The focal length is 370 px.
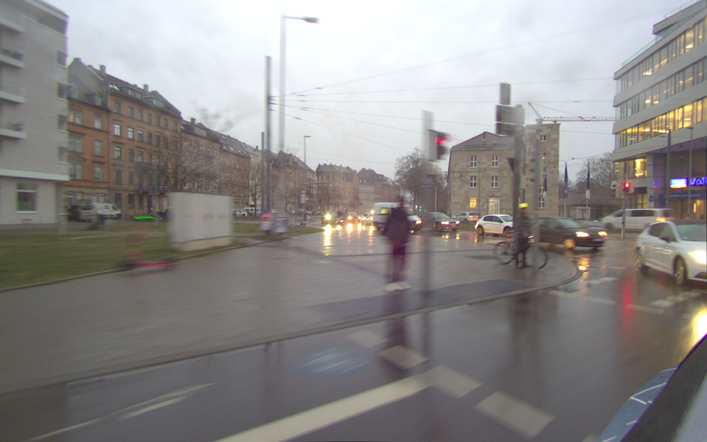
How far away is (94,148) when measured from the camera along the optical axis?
5295cm

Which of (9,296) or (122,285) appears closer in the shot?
(9,296)

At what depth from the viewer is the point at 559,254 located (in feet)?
45.9

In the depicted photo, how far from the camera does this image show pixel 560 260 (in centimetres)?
1192

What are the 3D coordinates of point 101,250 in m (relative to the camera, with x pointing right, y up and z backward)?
(-7.82, -1.03, -11.56)

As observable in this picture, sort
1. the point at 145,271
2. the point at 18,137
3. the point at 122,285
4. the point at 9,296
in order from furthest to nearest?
1. the point at 18,137
2. the point at 145,271
3. the point at 122,285
4. the point at 9,296

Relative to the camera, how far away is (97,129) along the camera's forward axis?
174 ft

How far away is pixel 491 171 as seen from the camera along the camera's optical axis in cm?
6445

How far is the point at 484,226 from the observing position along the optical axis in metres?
26.5

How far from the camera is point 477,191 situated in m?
65.6

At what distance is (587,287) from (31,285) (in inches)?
423

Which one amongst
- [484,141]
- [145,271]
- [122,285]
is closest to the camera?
[122,285]

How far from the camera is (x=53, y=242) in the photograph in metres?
14.2

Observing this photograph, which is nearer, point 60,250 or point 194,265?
point 194,265

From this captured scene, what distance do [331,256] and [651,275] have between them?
28.1 feet

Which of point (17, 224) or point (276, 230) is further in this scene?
point (17, 224)

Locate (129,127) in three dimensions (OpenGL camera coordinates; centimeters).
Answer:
(-3555, 1382, -5912)

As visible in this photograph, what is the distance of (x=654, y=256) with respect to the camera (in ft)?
32.2

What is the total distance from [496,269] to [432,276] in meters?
2.33

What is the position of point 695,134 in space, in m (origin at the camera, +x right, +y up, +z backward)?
(33.87, 7.75, -35.67)

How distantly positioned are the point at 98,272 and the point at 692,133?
49.5 m

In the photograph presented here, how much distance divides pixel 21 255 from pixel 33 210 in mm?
27941

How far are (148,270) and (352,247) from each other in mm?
7729
